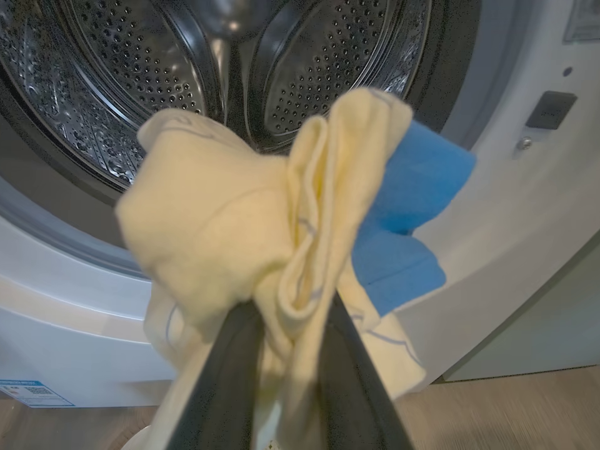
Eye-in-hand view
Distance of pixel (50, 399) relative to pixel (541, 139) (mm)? 613 mm.
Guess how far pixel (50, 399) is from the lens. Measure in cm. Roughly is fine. 40 cm.
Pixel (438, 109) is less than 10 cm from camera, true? No.
